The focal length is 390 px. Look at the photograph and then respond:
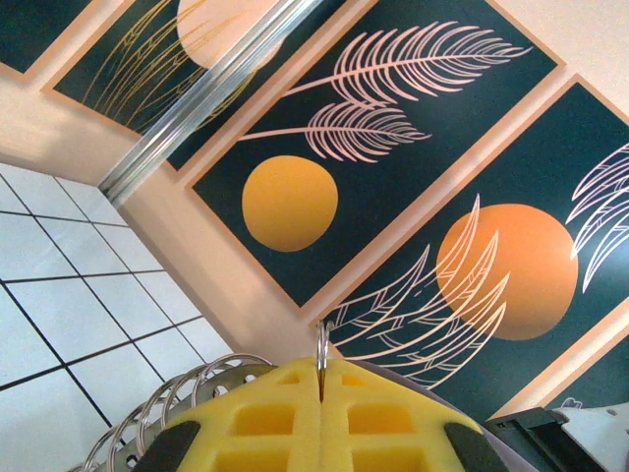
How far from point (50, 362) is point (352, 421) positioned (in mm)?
364

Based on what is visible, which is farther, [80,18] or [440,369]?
[440,369]

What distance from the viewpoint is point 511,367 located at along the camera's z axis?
64.8 cm

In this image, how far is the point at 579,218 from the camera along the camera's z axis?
63.9 cm

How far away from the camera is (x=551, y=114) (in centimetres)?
65.1

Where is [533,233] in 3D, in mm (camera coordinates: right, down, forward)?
(371, -8, 649)

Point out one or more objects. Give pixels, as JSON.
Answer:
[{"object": "keyring", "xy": [321, 338]}]

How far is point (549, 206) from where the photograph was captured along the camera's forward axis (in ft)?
2.122

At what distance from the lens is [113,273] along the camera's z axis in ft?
1.698

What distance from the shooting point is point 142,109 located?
66.1 cm

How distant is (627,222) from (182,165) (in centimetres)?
78.2

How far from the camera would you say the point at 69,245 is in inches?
19.08

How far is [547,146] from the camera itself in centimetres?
65.0

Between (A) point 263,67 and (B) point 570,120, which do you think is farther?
(A) point 263,67

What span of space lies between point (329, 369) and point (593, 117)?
760mm

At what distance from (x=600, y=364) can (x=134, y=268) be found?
75.2 cm

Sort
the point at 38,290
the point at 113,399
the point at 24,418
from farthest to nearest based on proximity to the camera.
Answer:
the point at 38,290, the point at 113,399, the point at 24,418

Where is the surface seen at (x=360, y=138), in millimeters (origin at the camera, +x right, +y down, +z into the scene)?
(86, -180, 699)
